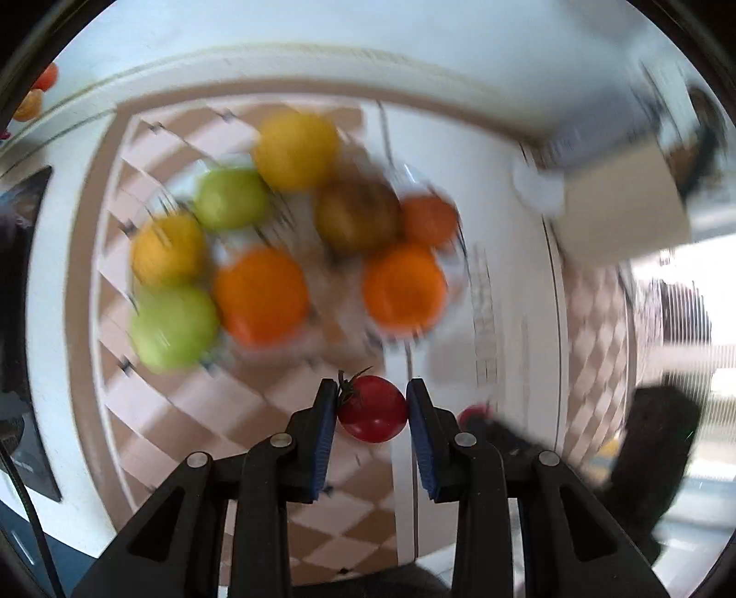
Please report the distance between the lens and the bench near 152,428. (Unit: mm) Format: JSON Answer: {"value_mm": 169}
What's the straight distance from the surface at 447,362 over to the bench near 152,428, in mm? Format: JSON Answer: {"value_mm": 271}
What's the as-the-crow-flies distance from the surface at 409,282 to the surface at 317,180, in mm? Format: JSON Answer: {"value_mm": 91}
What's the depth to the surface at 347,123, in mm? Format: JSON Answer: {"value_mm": 238}
